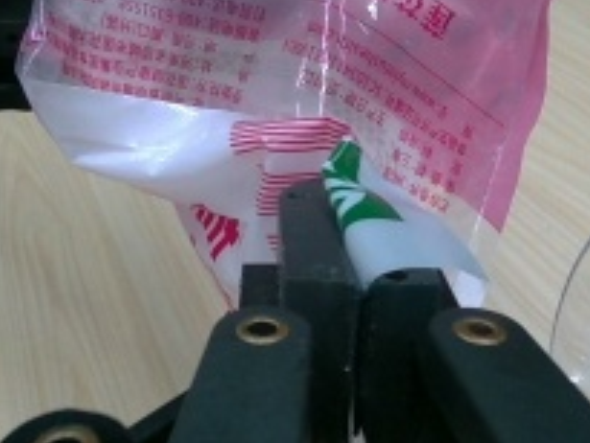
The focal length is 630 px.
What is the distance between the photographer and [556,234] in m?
0.33

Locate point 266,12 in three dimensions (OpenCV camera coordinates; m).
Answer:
(-0.007, -0.049, 0.144)

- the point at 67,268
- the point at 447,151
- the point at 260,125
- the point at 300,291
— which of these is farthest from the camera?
the point at 67,268

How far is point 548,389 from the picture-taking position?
6.4cm

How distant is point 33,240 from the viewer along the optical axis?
0.34m

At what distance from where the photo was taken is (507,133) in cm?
16.1

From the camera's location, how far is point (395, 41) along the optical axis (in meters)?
0.15

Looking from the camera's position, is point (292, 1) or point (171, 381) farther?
point (171, 381)

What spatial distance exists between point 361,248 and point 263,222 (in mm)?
50

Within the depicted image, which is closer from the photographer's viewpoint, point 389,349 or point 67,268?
point 389,349

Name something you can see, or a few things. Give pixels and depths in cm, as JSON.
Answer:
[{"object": "green-and-white strip", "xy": [358, 205], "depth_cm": 10.2}, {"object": "pink-and-white printed bag", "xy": [303, 33], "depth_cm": 14.6}]

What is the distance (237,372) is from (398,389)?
2.6 centimetres

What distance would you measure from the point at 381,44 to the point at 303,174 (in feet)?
0.13

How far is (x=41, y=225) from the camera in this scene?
35.0 cm

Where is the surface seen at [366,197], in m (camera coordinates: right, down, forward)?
(0.012, -0.004, 0.107)

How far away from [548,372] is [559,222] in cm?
29.3

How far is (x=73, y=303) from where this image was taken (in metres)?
0.31

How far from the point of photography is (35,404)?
27.6 cm
